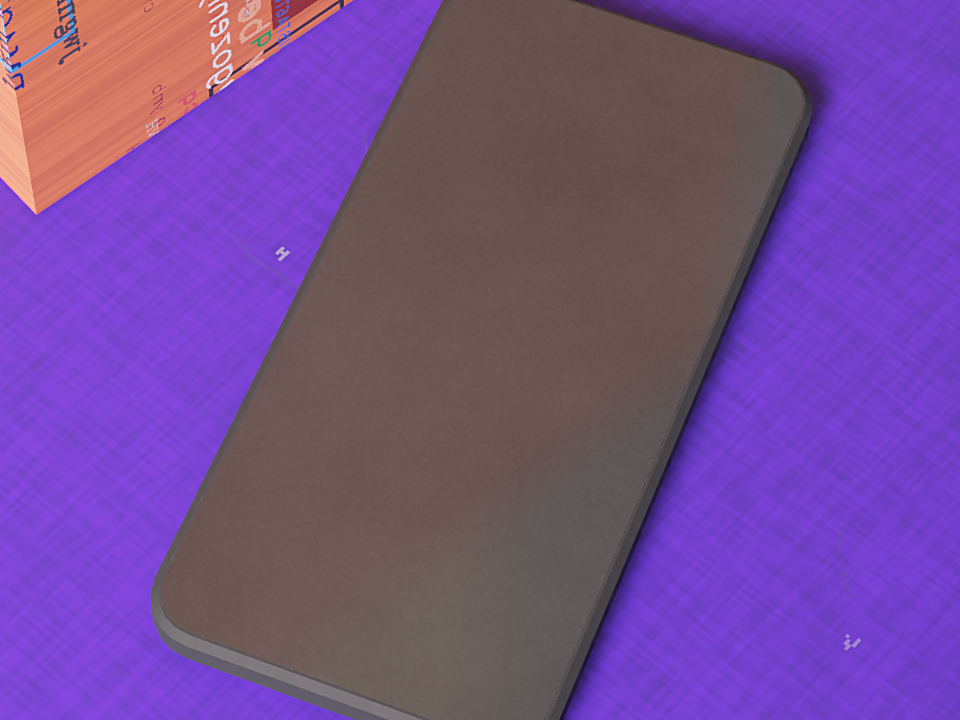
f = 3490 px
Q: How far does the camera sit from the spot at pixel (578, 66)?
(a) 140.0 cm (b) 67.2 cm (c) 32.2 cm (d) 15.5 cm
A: (b)
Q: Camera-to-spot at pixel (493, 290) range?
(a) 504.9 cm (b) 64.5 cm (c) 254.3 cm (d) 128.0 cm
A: (b)
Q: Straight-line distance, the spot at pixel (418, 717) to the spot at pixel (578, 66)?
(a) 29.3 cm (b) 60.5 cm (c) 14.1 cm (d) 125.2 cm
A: (c)
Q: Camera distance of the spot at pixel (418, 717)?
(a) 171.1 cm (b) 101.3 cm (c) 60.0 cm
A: (c)
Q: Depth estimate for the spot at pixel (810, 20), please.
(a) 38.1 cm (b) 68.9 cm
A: (b)
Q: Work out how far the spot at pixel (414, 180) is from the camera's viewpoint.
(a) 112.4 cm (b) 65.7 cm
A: (b)
